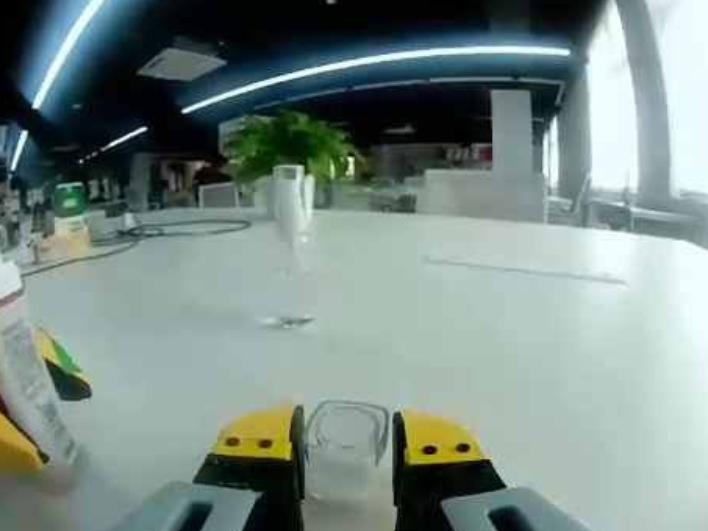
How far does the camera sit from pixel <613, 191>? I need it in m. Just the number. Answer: 2.12
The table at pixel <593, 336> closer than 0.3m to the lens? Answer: yes
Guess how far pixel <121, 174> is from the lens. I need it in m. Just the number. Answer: 4.25
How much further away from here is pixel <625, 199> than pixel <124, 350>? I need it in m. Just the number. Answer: 1.77
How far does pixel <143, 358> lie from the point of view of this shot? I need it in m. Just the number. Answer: 0.18
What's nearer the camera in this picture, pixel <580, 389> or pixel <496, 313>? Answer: pixel <580, 389>
